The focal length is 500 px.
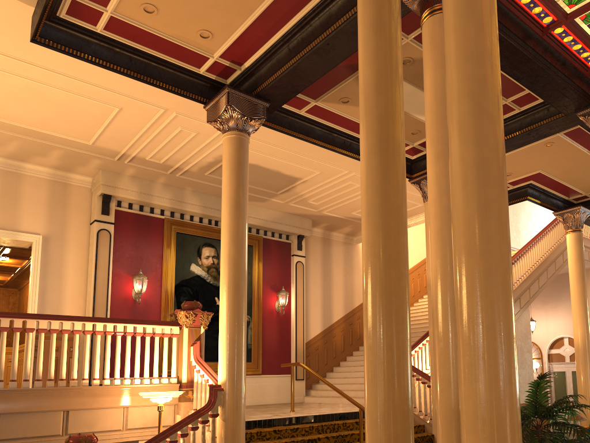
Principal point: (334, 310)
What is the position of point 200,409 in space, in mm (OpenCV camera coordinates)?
(-1592, 1183, 6030)

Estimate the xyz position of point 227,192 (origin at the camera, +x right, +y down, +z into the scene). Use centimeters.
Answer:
(-142, -154, 655)

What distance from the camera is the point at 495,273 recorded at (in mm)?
2955

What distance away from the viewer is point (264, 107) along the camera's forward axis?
682 centimetres

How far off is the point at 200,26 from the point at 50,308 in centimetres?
629

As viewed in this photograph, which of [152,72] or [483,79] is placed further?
[152,72]

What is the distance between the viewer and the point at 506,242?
3.02 m

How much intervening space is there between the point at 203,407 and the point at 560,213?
31.3ft

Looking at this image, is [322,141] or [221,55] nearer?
[221,55]

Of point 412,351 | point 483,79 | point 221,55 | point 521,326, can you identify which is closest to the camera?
point 483,79

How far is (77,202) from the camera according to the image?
10117 millimetres

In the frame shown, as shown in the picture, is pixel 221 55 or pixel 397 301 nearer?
pixel 397 301

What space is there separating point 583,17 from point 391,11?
10.6ft

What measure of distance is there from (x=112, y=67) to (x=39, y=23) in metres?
0.87

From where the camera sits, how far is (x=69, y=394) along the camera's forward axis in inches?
244

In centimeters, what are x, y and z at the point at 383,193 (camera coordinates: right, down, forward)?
(35, -86, 368)

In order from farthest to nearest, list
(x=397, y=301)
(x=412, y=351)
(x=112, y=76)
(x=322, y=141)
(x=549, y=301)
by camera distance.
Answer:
(x=549, y=301), (x=412, y=351), (x=322, y=141), (x=112, y=76), (x=397, y=301)

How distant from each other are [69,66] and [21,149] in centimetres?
310

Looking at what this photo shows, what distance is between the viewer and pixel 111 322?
6.62 meters

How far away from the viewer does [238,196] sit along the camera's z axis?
654 centimetres

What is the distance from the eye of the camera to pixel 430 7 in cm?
451

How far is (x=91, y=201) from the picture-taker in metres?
10.3

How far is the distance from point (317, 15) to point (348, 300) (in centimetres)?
961
